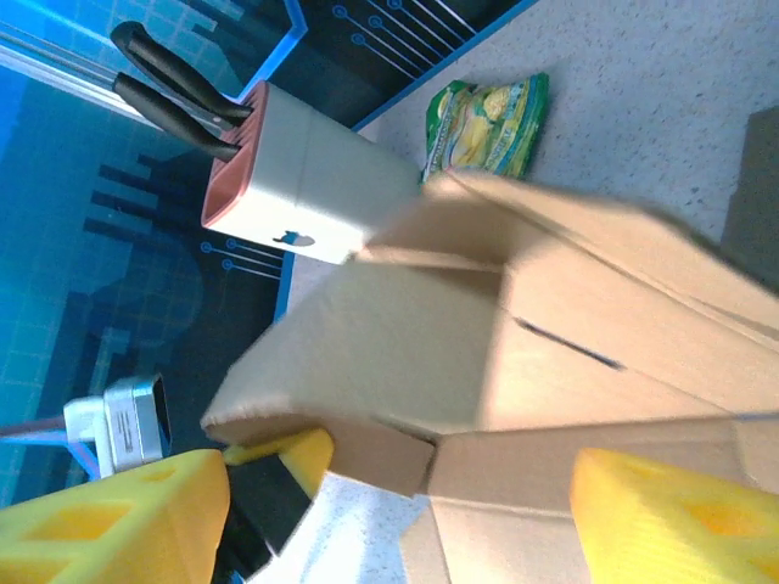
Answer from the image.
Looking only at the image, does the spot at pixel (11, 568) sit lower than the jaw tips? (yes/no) Yes.
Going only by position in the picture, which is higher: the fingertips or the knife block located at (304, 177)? In the picture, the knife block located at (304, 177) appears higher than the fingertips.
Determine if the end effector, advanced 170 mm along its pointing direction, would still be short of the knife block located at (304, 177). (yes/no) yes
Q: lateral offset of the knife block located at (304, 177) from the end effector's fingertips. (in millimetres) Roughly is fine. 86 mm to the left or so.
